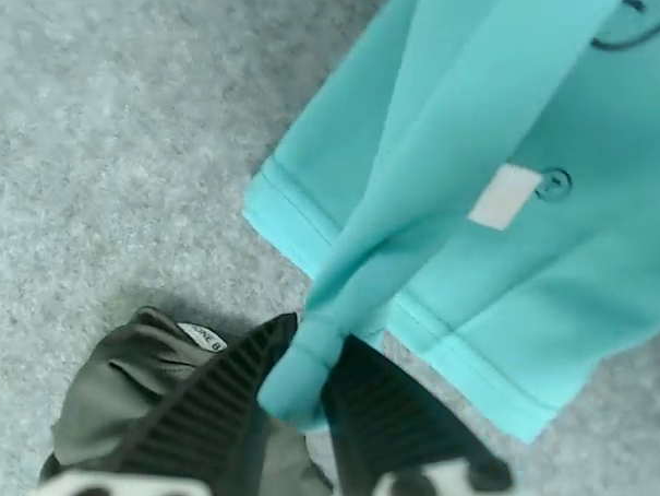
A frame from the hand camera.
Q: Distance, the dark olive shirt located at x=115, y=401 to the spot at x=163, y=420, in metres? Round it.
A: 0.13 m.
Q: What distance is the spot at x=163, y=420 from the camera at, in metres? Round it.
A: 0.09 m.
Q: Give me the range from the camera to the spot at x=496, y=372. I need it in metres. Round it.
A: 0.19 m.
